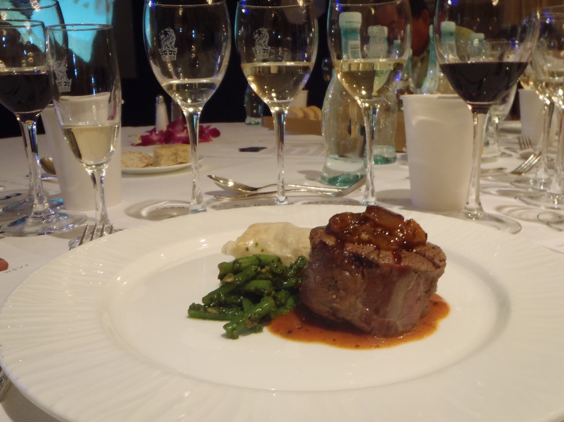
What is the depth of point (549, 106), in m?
0.519
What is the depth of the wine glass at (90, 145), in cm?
39.9
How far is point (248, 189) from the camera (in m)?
0.573
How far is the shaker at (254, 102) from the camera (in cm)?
174.6
